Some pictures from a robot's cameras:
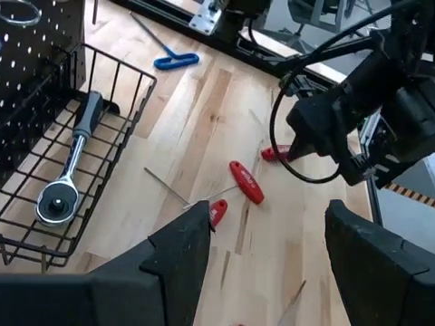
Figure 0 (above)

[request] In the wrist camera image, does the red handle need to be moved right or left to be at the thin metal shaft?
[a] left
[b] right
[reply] a
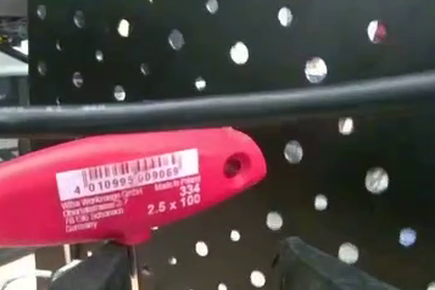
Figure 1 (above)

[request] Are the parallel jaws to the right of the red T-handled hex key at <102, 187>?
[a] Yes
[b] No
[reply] a
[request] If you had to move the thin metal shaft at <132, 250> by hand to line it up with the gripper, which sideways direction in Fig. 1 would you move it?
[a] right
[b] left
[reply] a
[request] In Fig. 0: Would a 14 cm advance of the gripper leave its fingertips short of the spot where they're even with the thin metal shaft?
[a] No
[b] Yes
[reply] b
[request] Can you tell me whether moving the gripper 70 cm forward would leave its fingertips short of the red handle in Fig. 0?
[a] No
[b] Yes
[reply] a
